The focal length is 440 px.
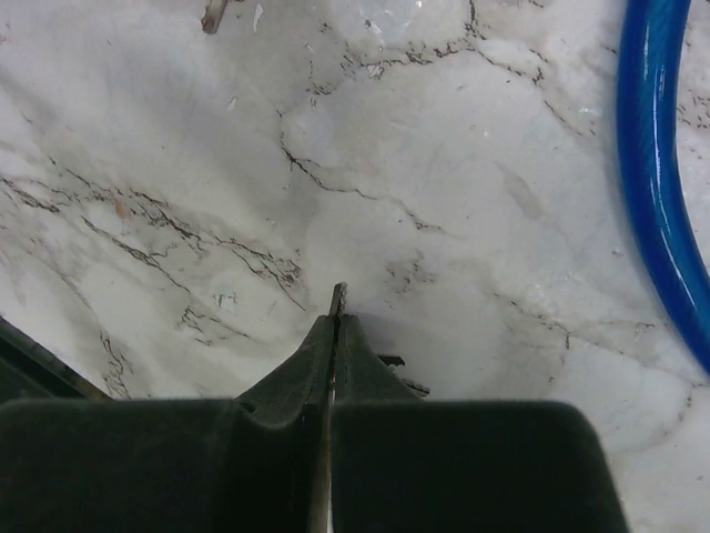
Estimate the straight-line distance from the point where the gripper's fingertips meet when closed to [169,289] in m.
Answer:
0.069

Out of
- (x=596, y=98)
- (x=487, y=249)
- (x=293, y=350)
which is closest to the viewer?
(x=596, y=98)

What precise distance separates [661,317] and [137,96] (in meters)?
0.175

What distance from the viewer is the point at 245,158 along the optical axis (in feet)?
0.450

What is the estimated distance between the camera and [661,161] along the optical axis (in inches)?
4.09

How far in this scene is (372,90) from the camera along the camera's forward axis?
0.396 feet

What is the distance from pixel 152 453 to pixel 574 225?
12.1 cm

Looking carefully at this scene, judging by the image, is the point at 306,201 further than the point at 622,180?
Yes

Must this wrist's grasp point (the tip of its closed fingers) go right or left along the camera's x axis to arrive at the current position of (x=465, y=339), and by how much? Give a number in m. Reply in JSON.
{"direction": "right", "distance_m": 0.042}

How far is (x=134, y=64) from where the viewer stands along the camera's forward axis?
0.133m

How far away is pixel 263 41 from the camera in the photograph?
0.122 meters

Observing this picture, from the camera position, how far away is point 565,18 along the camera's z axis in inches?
4.10

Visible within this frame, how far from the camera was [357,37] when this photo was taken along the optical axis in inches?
4.57

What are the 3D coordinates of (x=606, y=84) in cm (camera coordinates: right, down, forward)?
(6.2, -4.6, 10.7)

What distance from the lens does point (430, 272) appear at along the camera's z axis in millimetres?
138

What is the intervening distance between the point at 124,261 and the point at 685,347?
0.631 feet

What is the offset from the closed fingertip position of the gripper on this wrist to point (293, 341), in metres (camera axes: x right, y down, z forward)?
(-0.018, 0.007, 0.013)

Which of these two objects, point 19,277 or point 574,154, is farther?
point 19,277

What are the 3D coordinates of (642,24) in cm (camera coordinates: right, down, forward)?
(6.3, -5.4, 9.5)

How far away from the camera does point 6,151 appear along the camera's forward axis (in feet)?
0.517

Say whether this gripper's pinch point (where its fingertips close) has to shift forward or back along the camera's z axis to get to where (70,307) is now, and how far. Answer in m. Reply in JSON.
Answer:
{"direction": "forward", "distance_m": 0.033}

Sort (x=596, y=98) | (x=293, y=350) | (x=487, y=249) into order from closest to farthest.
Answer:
(x=596, y=98) → (x=487, y=249) → (x=293, y=350)

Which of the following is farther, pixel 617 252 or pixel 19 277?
pixel 19 277

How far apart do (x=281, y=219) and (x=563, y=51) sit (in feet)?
0.302

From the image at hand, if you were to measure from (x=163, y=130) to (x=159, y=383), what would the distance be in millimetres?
108

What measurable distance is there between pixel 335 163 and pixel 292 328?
0.063 metres

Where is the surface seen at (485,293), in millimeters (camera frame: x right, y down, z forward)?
(40, 8, 137)
